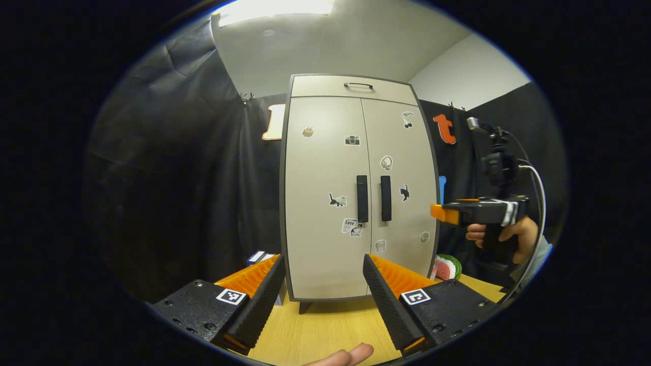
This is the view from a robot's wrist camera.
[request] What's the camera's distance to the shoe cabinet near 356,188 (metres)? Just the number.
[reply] 0.466
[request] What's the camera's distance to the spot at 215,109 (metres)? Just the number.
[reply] 0.581
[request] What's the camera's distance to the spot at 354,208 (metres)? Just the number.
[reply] 0.461
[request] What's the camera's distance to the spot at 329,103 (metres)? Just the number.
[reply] 0.501
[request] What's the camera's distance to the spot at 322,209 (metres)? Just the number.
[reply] 0.458
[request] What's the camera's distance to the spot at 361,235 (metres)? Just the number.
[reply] 0.455
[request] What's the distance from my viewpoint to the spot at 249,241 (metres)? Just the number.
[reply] 0.876
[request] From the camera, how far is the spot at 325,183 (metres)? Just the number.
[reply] 0.465
